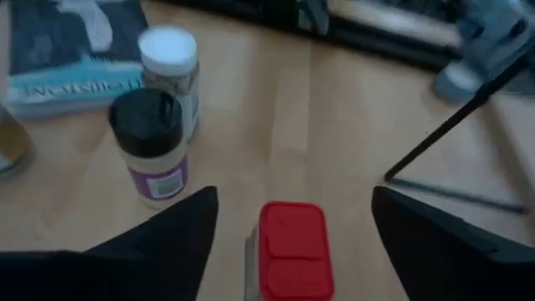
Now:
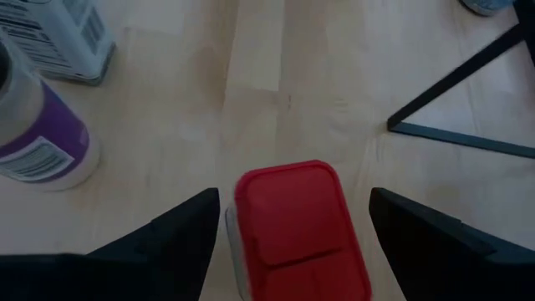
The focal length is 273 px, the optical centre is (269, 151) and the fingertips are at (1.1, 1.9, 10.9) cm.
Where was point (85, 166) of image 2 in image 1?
[185, 191]
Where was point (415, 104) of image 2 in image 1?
[403, 161]
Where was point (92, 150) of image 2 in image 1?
[188, 182]
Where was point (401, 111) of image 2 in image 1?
[395, 167]
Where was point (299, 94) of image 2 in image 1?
[320, 154]
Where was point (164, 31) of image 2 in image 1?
[228, 108]
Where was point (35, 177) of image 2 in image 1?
[163, 195]
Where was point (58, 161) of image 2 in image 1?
[176, 187]
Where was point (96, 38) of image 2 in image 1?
[195, 114]
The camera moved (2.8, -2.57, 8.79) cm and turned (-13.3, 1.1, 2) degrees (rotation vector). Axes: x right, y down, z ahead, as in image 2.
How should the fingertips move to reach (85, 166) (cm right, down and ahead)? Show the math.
Match in image 1: (185, 191)
Lens distortion: small
Without the rotation = (185, 191) rotated by (13.3, -1.1, -2) degrees = (180, 130)
Disparity in x = 180 - 85 = 95 px
Pixels from centre = 180 - 269 = -89 px
Depth = (focal length * move right - pixels from centre * move ahead) / disparity = (273 * 2.8 - (-89) * 8.79) / 95 = (764.4 - (-782.31)) / 95 = 1546.71 / 95 = 16.3 cm
Right of the camera ~ -11.2 cm
Down from the camera ~ 0.9 cm
From the fingertips = (right, down, depth) - fingertips = (-11.2, 0.9, 16.3) - (1.1, 1.9, 10.9) = (-12.3, -1.0, 5.4) cm
Would the fingertips close on that exact spot? no
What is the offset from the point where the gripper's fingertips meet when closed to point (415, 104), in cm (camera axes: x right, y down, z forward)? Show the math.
Match in image 1: (403, 161)
Lens distortion: small
Without the rotation = (403, 161) rotated by (13.3, -1.1, -2) degrees = (398, 92)
Disparity in x = 398 - 415 = -17 px
Pixels from centre = 398 - 269 = 129 px
Depth = (focal length * move right - pixels from centre * move ahead) / disparity = (273 * 2.8 - 129 * 8.79) / (-17) = (764.4 - 1133.91) / (-17) = -369.51 / (-17) = 21.7 cm
Right of the camera = (x - centre x) * depth / focal length = (415 - 269) * 21.7 / 273 = 11.6 cm
Down from the camera = (y - centre y) * depth / focal length = (104 - 151) * 21.7 / 273 = -3.7 cm
From the fingertips = (right, down, depth) - fingertips = (11.6, -3.7, 21.7) - (1.1, 1.9, 10.9) = (10.5, -5.6, 10.8) cm
Would the fingertips close on that exact spot? no
